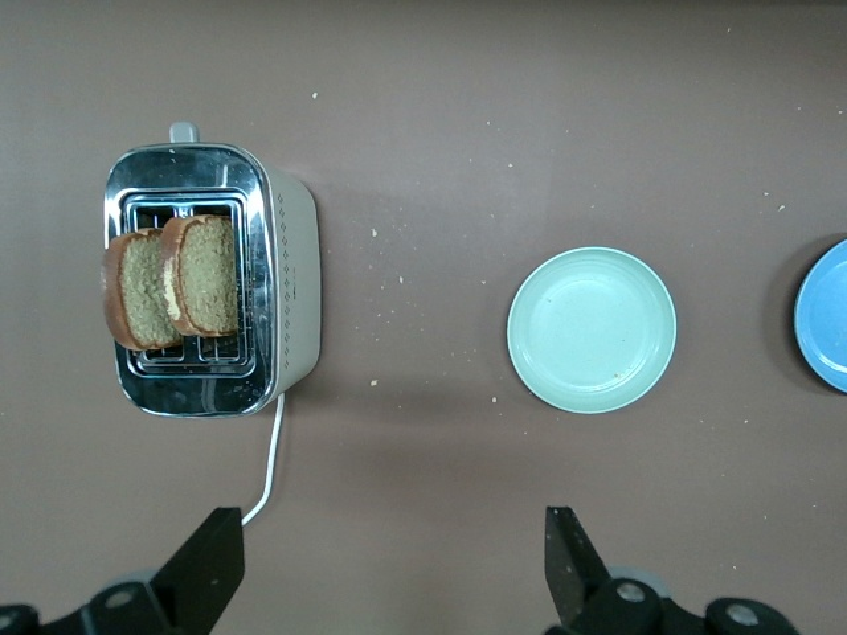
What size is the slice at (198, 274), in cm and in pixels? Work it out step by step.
Actual size ≈ 10.1 cm
Edges: (195, 216), (202, 335)
Size in the image = √((202 − 195)² + (335 − 216)²) = 119 px
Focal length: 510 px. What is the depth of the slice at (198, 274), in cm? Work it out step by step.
Distance from the camera = focal length × actual size ÷ size in the image = 510 × 10.1 ÷ 119 = 43.3 cm
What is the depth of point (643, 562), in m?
0.655
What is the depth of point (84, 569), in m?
0.687
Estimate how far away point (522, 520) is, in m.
0.656
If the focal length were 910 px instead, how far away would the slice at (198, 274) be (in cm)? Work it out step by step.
Distance from the camera = focal length × actual size ÷ size in the image = 910 × 10.1 ÷ 119 = 77.2 cm
